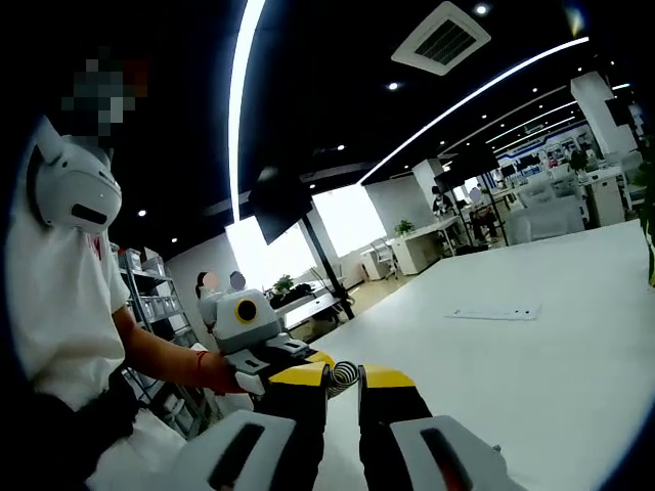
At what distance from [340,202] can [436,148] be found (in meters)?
3.310

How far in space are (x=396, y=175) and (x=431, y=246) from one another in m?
3.077

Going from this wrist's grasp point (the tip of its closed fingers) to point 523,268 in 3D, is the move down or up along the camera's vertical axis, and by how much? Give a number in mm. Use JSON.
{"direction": "up", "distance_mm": 41}

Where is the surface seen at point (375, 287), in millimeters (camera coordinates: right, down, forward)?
(823, 559, 4712)

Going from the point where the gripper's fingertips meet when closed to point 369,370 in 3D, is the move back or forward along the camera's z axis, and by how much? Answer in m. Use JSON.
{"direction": "back", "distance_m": 0.027}

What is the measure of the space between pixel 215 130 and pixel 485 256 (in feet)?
9.744

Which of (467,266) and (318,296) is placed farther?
(318,296)

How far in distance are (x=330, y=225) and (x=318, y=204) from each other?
2.115ft

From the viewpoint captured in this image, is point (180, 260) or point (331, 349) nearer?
point (331, 349)

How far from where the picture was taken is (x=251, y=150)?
284.5cm

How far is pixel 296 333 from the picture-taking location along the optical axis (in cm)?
338.6

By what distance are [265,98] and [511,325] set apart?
292.9 cm

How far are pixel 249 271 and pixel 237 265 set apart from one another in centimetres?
29.5

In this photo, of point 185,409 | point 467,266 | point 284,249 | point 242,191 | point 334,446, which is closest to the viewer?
point 334,446

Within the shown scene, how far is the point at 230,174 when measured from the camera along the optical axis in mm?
2569

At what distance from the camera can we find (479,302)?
0.555 meters

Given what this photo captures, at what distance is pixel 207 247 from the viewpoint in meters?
4.271

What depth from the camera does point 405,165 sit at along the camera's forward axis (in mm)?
5892

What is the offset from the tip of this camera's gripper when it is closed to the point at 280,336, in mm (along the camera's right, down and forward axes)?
(-73, 28, 123)

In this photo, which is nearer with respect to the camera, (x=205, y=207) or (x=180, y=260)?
(x=205, y=207)

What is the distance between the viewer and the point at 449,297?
2.317ft

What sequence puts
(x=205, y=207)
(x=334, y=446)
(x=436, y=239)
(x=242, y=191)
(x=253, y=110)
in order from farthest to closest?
(x=436, y=239) → (x=242, y=191) → (x=205, y=207) → (x=253, y=110) → (x=334, y=446)

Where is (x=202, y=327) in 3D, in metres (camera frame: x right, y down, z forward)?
(-2.949, 1.421, 3.918)

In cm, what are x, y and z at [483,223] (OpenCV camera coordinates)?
(315.9, -84.8, 389.3)

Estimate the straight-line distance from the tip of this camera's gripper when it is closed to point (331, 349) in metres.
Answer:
0.652

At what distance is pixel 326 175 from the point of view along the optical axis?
4.663 m

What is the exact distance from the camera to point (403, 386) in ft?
0.267
